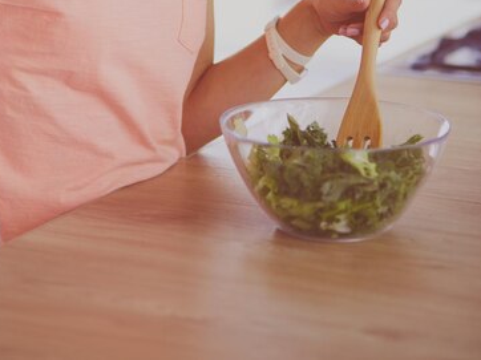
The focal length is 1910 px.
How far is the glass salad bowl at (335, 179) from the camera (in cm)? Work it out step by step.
Edges: (220, 123), (444, 144)
Real size: about 18.9 cm
Size in pixels = sqrt((444 - 220)^2 + (144 - 123)^2) = 225 px
Distance from the camera = focal length * real size / size in pixels = 1910 * 18.9 / 225 = 160.4 cm
